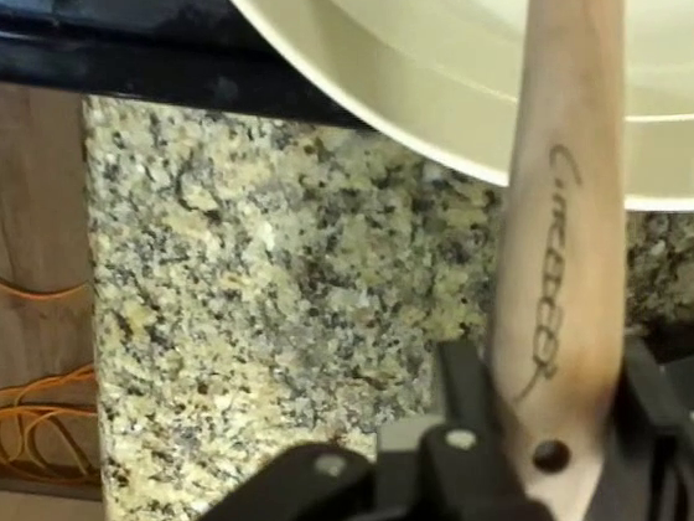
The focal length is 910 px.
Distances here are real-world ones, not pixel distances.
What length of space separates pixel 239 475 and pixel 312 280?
0.137 metres

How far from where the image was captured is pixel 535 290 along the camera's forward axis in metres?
0.154

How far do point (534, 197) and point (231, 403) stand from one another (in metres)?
0.330

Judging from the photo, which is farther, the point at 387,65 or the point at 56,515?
the point at 56,515

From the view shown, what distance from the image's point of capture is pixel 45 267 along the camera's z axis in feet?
4.908

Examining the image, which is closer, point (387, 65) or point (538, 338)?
point (538, 338)

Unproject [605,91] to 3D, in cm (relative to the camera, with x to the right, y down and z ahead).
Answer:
(4.5, -3.0, 16.0)

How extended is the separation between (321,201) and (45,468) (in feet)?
4.955

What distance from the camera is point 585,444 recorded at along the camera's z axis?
152 mm

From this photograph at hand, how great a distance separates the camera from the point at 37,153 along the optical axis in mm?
1386

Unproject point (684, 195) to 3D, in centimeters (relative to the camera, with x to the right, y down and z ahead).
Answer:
(9.3, -1.8, 24.9)

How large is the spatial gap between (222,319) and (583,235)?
29.9cm

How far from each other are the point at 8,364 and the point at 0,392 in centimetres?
7.3

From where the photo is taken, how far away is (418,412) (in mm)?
458

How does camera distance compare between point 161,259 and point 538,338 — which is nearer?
point 538,338

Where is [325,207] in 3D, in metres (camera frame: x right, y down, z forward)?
(-0.009, -0.023, 0.398)

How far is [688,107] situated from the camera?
267mm

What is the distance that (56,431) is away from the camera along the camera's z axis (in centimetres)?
167.9

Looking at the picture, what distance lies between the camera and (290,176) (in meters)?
0.391

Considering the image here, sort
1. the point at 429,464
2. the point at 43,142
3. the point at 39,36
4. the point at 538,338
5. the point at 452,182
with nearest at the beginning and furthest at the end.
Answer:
the point at 429,464 < the point at 538,338 < the point at 39,36 < the point at 452,182 < the point at 43,142

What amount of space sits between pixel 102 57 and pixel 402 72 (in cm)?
10.6

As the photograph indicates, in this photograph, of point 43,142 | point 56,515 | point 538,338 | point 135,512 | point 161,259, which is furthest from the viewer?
point 56,515

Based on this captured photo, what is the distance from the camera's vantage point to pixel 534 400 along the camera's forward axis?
15.1 cm
